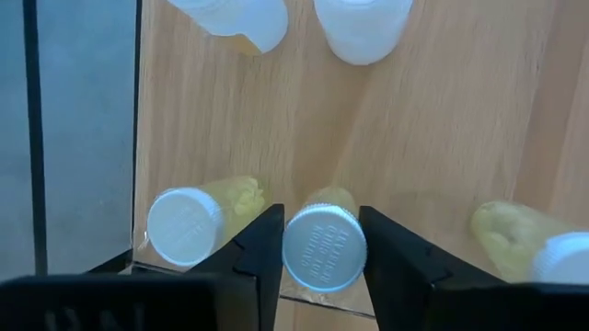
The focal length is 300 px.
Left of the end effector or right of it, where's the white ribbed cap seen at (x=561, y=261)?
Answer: right
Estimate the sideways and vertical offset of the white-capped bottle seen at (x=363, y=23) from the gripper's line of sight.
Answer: right by 0.4 inches; up by 2.6 inches
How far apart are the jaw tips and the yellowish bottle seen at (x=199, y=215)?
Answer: 1.7 inches
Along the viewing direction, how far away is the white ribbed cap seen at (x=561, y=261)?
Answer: 3.1 inches
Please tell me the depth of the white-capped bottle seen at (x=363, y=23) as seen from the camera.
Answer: 3.6 inches
